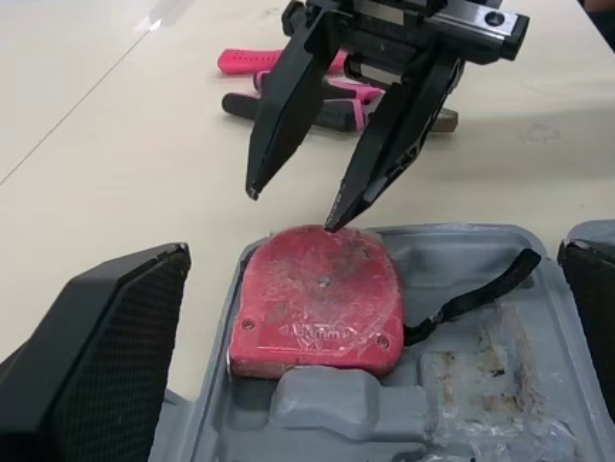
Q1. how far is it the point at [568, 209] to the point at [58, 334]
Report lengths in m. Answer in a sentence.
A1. It's about 0.239 m.

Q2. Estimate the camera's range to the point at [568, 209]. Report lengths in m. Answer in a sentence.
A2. Its depth is about 0.253 m.

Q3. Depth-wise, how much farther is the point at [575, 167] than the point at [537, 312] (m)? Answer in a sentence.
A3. The point at [575, 167] sits 0.079 m further back.

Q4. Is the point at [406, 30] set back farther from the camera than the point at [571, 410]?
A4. Yes.

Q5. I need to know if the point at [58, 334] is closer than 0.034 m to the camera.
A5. No.

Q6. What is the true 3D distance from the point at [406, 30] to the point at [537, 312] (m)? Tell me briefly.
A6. About 0.111 m.

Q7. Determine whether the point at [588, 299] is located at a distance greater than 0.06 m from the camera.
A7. Yes.

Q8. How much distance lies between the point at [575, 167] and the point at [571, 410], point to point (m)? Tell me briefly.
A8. ~0.151 m

